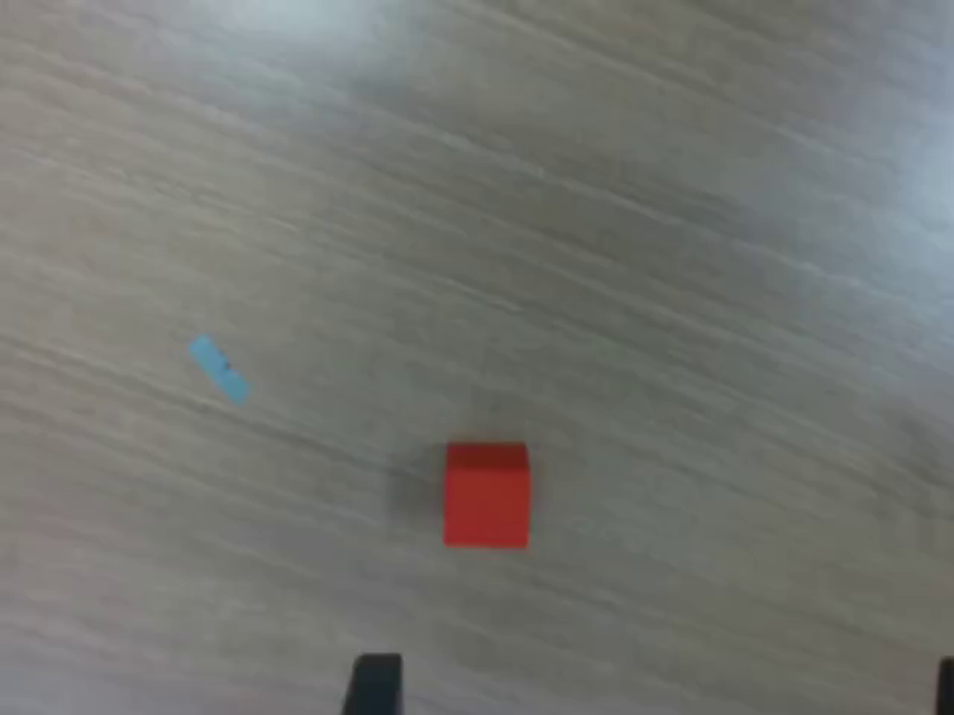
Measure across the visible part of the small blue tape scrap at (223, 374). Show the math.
Actual size ≈ 2.4 cm
Edges: (194, 340), (245, 398)
Apparent size = √((245 − 194)² + (398 − 340)²) = 77 px
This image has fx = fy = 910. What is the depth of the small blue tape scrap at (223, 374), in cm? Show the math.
Depth = focal length × actual size ÷ apparent size = 910 × 2.4 ÷ 77 = 28.4 cm
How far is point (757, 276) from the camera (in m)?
0.280
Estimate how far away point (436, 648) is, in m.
0.306
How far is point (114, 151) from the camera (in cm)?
27.2
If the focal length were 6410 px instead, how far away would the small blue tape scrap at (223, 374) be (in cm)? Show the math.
Depth = focal length × actual size ÷ apparent size = 6410 × 2.4 ÷ 77 = 199.8 cm
